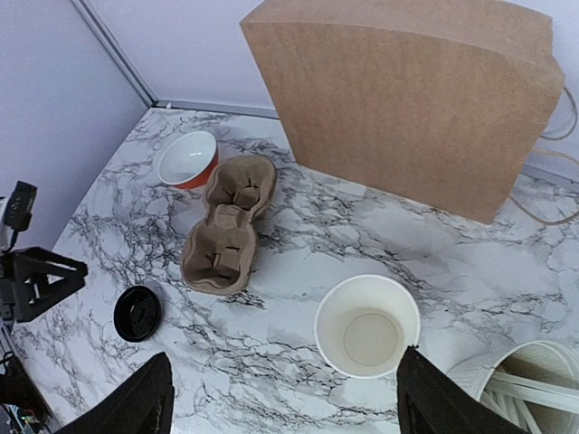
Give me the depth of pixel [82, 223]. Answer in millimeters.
Approx. 606 millimeters.

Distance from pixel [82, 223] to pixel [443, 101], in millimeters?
Approx. 707 millimeters.

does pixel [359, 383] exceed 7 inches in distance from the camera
Yes.

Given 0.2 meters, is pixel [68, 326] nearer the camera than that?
No.

